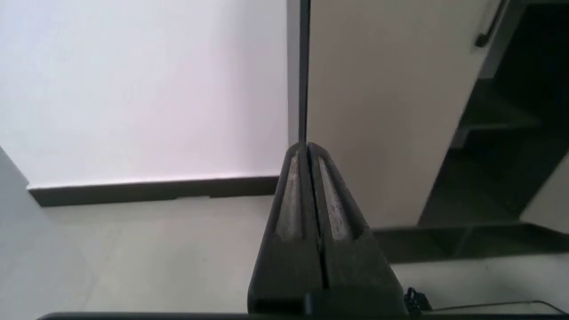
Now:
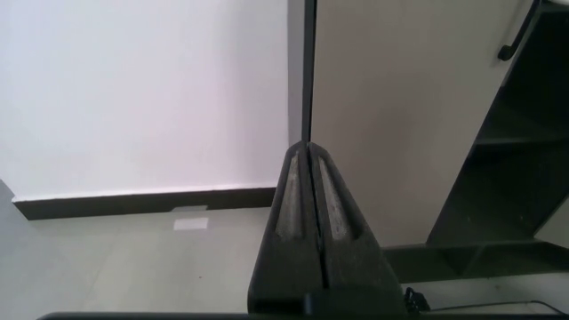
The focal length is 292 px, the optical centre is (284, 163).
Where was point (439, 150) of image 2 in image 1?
[425, 133]
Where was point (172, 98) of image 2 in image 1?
[176, 89]
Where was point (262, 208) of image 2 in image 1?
[265, 196]
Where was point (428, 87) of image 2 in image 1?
[412, 73]
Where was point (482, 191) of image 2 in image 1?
[472, 177]
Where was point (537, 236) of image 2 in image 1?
[522, 218]
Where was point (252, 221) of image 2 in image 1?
[255, 209]
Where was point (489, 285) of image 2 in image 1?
[478, 266]
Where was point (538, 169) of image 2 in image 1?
[523, 154]
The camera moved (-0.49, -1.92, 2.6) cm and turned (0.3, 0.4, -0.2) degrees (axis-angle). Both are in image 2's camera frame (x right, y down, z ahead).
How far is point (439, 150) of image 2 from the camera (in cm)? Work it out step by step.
In image 1: (425, 133)
Lens distortion: small
Corrected for the turn = (425, 133) rotated by (-0.3, -0.4, 0.2) degrees = (423, 135)
Parallax in x = 423 − 439 = -16 px
Pixels from centre = 423 − 284 = 139 px
Depth = (focal length × move right − pixels from centre × move ahead) / parallax = (292 × (-0.49) − 139 × 2.6) / (-16) = (-143.08 − 361.4) / (-16) = -504.48 / (-16) = 31.5 cm
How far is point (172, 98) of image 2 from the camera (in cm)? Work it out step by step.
In image 1: (176, 89)
Lens distortion: small
Corrected for the turn = (176, 89) rotated by (-0.3, -0.4, 0.2) degrees = (174, 90)
Parallax in y = 90 − 98 = -8 px, too small to triangulate
Estimated depth ≈ 45.4 cm
